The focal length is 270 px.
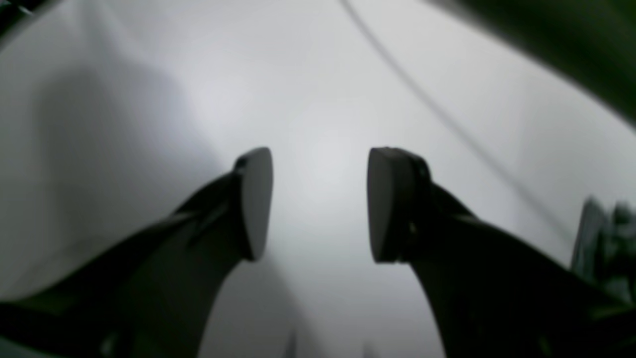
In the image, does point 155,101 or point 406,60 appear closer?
point 155,101

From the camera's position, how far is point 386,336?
18.0cm

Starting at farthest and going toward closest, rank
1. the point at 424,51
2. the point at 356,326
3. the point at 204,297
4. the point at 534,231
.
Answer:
the point at 424,51
the point at 534,231
the point at 356,326
the point at 204,297

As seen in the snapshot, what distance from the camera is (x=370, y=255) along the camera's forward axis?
0.20 metres

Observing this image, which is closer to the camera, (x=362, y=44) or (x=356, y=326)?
(x=356, y=326)

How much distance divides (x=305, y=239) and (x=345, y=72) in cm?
18.8

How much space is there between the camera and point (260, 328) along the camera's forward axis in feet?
0.54

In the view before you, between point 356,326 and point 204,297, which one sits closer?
point 204,297

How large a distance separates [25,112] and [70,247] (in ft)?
0.39

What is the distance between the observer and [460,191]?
0.25 m

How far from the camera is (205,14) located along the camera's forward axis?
285mm

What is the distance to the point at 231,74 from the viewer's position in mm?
254

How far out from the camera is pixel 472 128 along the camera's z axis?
0.975ft

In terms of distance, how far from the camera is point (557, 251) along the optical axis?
247 millimetres

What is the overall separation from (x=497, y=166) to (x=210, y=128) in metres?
0.28

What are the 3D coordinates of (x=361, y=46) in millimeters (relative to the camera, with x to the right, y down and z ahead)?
(45, -159, 319)

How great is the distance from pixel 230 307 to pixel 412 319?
12.4 centimetres

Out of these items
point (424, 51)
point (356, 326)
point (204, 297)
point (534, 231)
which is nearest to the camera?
point (204, 297)

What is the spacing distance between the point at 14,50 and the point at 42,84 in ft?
0.16

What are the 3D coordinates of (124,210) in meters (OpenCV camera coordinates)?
(-0.131, 0.019, 0.178)

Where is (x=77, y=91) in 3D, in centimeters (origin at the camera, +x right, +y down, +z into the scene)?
(-19.5, -7.1, 21.1)

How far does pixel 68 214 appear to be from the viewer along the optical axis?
169 millimetres

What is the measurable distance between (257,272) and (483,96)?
32.6cm
